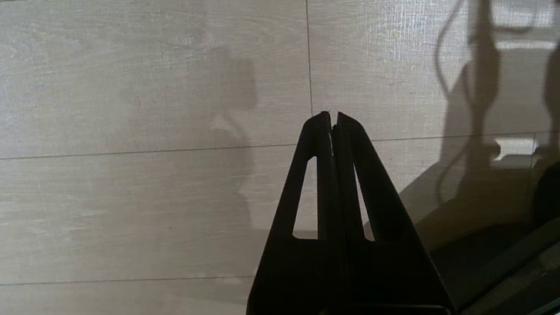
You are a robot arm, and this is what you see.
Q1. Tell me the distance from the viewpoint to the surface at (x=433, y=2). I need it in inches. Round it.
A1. 17

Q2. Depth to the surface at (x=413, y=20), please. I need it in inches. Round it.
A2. 17

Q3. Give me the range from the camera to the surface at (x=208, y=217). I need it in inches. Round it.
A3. 21

